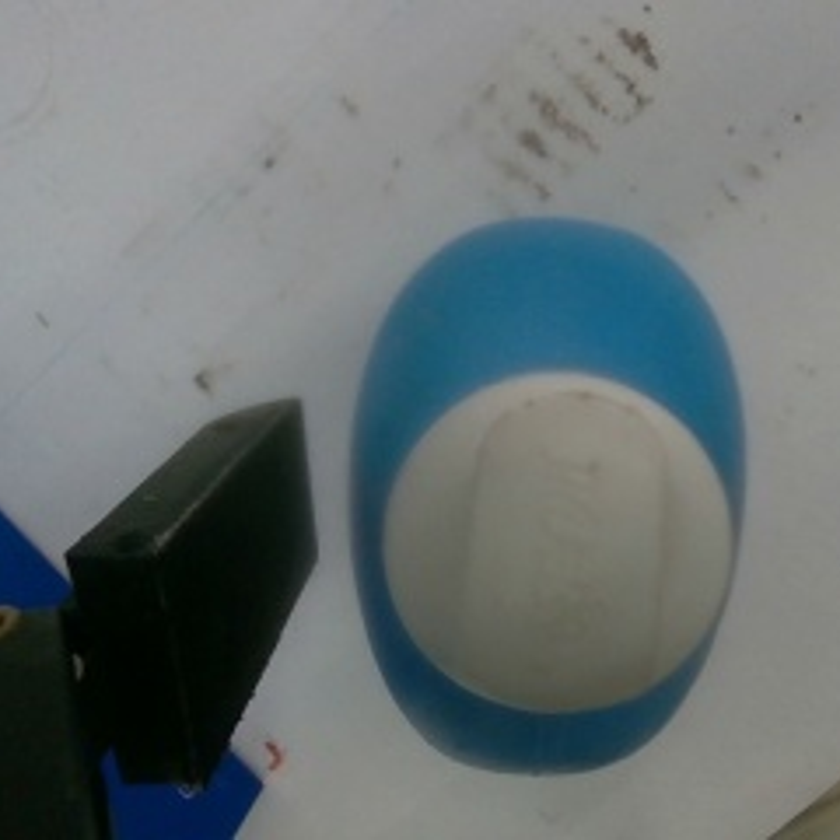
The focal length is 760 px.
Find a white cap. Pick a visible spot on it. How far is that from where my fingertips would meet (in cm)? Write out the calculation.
Where the fingertips would meet: pixel (580, 471), depth ≈ 11.4 cm
White cap: pixel (561, 533), depth ≈ 6.1 cm
Ahead = object depth - fingertip depth = 6.1 - 11.4 = -5.3 cm
Right of the fingertips ≈ -0.6 cm
Down from the fingertips ≈ 0.2 cm
Straight-line distance = √(ahead² + right² + down²) = √((-5.3)² + (-0.6)² + 0.2²) = 5.3 cm
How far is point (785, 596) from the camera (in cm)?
26.5
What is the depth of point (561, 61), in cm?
24.3
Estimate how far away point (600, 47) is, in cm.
24.2
